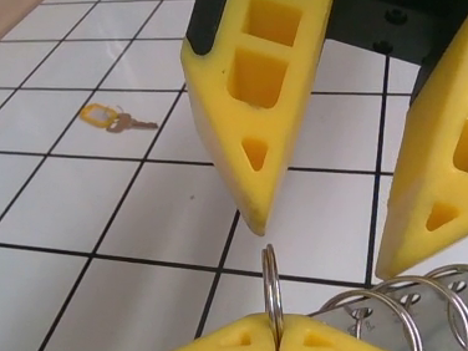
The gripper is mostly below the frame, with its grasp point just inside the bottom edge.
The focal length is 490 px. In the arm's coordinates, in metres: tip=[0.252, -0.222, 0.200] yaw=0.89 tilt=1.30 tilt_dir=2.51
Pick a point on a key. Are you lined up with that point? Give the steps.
Key: at (118, 122)
Going straight down, the gripper lands: below the picture
Offset right in the picture: about -0.181 m
Offset up in the picture: about 0.327 m
Picture right, in the arm's axes = (cos(yaw), sin(yaw)) = (cos(0.89), sin(0.89)) = (0.629, 0.777)
Picture up, in the arm's axes = (-sin(yaw), cos(yaw)) = (-0.777, 0.629)
Move = offset right * picture right + offset up * picture up = -0.181 * (0.629, 0.777) + 0.327 * (-0.777, 0.629) = (-0.368, 0.065) m
Target = tip + move = (0.252, -0.222) + (-0.368, 0.065) = (-0.116, -0.157) m
Length of the move = sqrt((-0.368)^2 + 0.065^2) = 0.374 m
Lined up (within 0.02 m)? 0.374 >= 0.02, so no
